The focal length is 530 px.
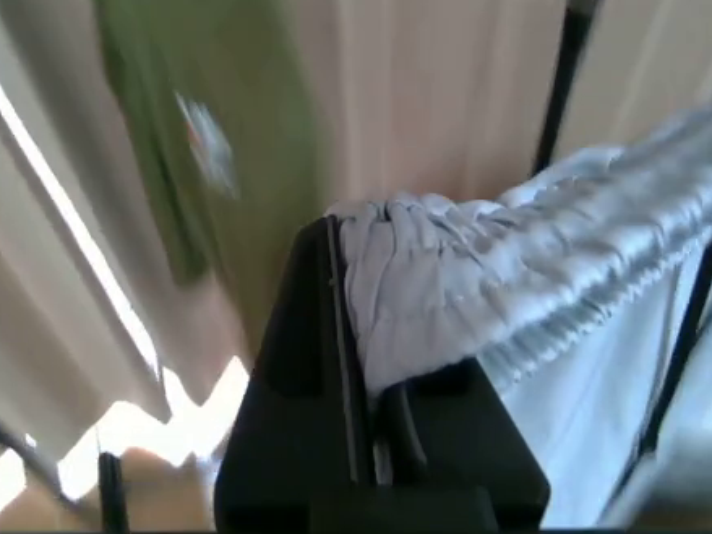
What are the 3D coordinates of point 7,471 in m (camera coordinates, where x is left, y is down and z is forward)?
(0.687, 0.404, 0.996)

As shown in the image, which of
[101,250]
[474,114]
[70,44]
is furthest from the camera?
[474,114]

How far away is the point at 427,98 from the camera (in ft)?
2.618

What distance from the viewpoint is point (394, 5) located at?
673mm

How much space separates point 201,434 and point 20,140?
0.689 m

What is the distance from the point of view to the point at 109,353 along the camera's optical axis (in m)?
0.856

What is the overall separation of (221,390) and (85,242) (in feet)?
1.612

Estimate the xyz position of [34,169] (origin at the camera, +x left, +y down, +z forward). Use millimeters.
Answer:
(370, -113, 582)

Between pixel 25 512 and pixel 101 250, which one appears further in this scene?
pixel 25 512

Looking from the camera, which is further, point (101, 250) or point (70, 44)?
point (101, 250)

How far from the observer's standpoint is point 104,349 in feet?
2.797

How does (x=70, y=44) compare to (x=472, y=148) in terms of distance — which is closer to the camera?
(x=70, y=44)

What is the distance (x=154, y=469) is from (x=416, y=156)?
0.761 metres

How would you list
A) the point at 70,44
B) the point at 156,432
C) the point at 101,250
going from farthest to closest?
the point at 156,432 → the point at 101,250 → the point at 70,44

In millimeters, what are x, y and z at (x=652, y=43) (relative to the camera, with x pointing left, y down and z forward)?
(-495, -377, 929)

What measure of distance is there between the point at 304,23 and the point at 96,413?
83.1cm

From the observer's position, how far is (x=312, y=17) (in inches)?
24.83

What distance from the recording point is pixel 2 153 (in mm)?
560

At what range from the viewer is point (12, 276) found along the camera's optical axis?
0.726 meters

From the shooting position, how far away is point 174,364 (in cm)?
93.0

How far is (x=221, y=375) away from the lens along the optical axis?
3.420 feet

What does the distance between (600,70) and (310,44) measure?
52.4 centimetres

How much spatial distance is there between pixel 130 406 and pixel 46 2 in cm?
74.1
